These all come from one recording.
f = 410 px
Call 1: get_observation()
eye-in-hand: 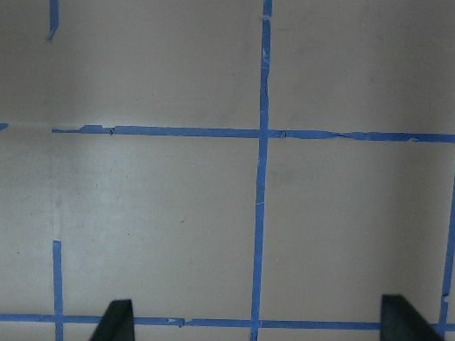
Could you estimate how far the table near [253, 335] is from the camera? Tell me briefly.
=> Approximately 524 millimetres.
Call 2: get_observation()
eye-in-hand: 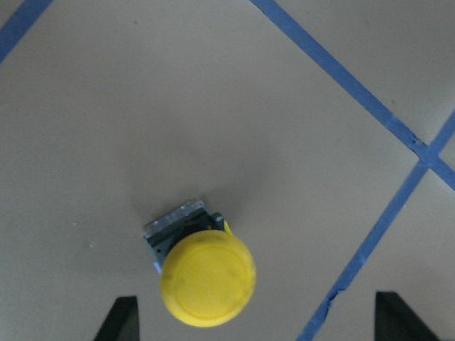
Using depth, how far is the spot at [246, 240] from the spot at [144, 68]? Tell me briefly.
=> They're about 115 millimetres apart.
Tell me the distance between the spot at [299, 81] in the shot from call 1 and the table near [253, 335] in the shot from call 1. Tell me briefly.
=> 323 millimetres
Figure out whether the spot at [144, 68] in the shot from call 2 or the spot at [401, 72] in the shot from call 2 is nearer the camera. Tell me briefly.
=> Pretty sure it's the spot at [144, 68] in the shot from call 2.
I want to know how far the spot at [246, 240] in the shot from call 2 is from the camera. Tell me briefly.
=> That's 245 millimetres.
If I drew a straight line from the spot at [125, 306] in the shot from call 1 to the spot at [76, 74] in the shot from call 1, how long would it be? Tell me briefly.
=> Approximately 393 millimetres.
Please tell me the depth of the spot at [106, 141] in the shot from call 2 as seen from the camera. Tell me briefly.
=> The camera is 219 millimetres from the spot at [106, 141] in the shot from call 2.
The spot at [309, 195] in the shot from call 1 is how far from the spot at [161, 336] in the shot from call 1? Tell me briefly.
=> 260 millimetres
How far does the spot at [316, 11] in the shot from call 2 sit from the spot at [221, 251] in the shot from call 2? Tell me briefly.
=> It's about 153 millimetres.
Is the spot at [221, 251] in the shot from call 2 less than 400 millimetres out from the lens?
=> yes
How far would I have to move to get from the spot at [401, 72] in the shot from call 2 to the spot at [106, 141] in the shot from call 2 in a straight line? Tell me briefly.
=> Somewhere around 189 millimetres.
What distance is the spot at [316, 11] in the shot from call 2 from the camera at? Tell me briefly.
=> Roughly 243 millimetres from the viewpoint.
